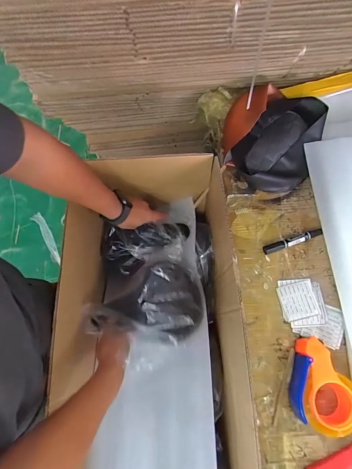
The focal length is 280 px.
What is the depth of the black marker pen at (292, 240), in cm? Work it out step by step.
Edges: (263, 251), (322, 231)
Real size across the view ≈ 14.3 cm
Size in pixels = √((322 - 263)² + (251 - 231)²) = 62 px
Depth = focal length × real size / size in pixels = 280 × 14.3 / 62 = 64.6 cm
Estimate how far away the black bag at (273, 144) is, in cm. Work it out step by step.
Edges: (323, 102), (248, 186)
Real size across the view ≈ 27.5 cm
Size in pixels = √((323 - 248)² + (186 - 102)²) = 113 px
Depth = focal length × real size / size in pixels = 280 × 27.5 / 113 = 68.1 cm
